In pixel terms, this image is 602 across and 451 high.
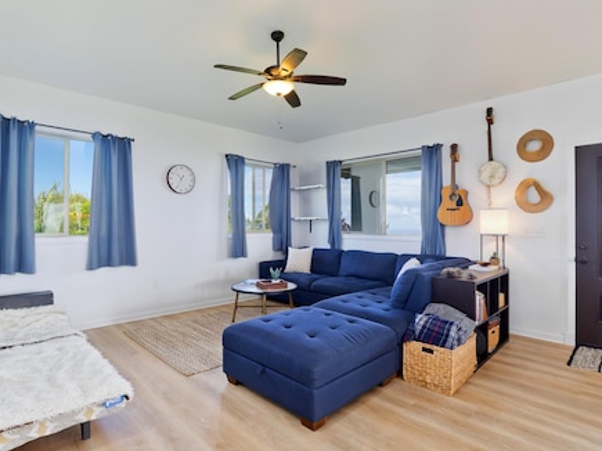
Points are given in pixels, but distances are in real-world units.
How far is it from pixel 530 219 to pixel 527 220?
0.10 ft

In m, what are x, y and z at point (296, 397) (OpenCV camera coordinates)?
(-0.03, 1.07, 2.24)

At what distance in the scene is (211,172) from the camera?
5.29 metres

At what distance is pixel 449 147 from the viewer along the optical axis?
183 inches

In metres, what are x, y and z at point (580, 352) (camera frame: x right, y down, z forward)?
(2.66, 1.21, 3.49)

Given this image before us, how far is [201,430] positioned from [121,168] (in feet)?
10.9

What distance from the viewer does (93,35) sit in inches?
111

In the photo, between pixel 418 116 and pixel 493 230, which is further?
pixel 418 116

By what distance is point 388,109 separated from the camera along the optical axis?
4703 mm

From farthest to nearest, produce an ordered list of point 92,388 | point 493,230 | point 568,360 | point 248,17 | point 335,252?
1. point 335,252
2. point 493,230
3. point 568,360
4. point 248,17
5. point 92,388

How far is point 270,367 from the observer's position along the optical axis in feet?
7.97

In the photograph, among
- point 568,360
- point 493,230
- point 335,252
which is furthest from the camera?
point 335,252

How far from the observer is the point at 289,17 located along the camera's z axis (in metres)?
2.57

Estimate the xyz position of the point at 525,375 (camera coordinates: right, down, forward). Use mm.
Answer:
(1826, 1224, 2976)

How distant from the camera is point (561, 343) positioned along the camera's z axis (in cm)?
374

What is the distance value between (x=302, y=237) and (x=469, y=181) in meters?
3.05

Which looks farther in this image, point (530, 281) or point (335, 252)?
point (335, 252)

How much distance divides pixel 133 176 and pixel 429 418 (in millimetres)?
4118

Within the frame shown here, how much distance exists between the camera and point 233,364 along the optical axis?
2.72 meters

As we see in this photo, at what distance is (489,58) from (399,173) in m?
2.25

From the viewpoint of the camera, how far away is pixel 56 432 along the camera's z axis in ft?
6.46

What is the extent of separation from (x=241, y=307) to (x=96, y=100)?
3193mm

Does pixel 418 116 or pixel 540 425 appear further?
pixel 418 116
